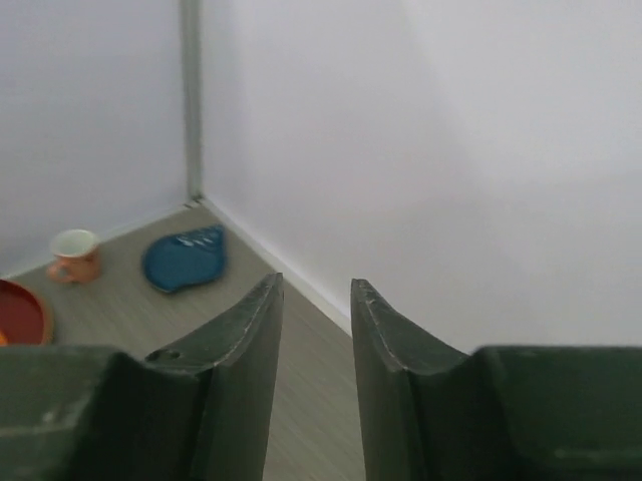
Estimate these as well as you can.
1. Checking: how far is pixel 239,312 from my camera right now?
10.3 cm.
2. Say the depth of pixel 456,440.
4.8 cm.
3. Work out how far pixel 246,90 is from pixel 239,312.
72.8 cm.
